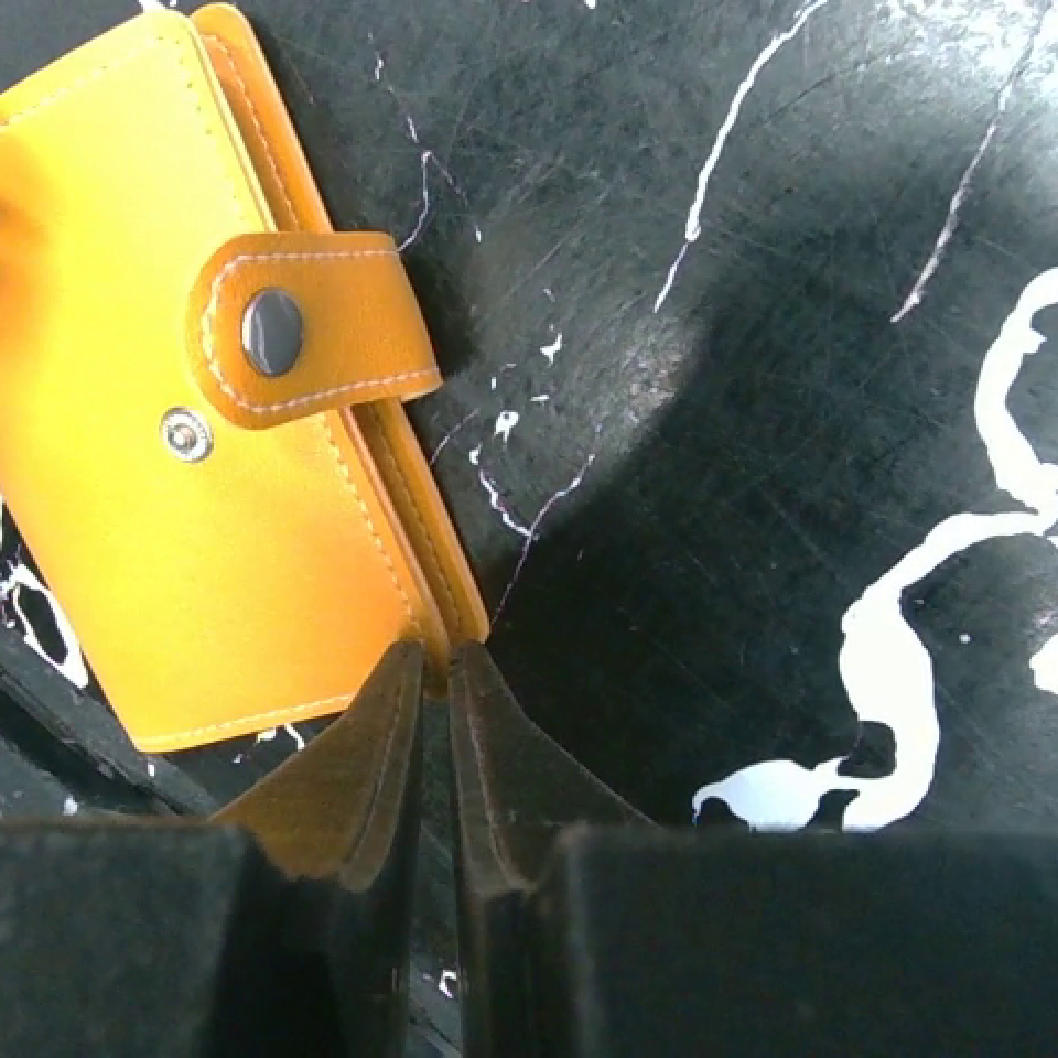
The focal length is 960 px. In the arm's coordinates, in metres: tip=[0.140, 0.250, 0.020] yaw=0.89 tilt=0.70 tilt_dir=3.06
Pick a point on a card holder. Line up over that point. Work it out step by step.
Card holder: pixel (181, 417)
Going straight down, the gripper lands at: (435, 660)
Error right in the picture ~ -0.038 m
Error up in the picture ~ 0.037 m
Picture right, in the arm's axes = (cos(yaw), sin(yaw)) = (cos(0.89), sin(0.89)) = (0.629, 0.777)
Picture up, in the arm's axes = (-sin(yaw), cos(yaw)) = (-0.777, 0.629)
Move = error right * picture right + error up * picture up = -0.038 * (0.629, 0.777) + 0.037 * (-0.777, 0.629) = (-0.053, -0.006) m
Target = tip + move = (0.140, 0.250) + (-0.053, -0.006) = (0.087, 0.244) m
Distance to move = sqrt((-0.053)**2 + (-0.006)**2) = 0.053 m
Already lined up (within 0.02 m)? 0.053 >= 0.02, so no
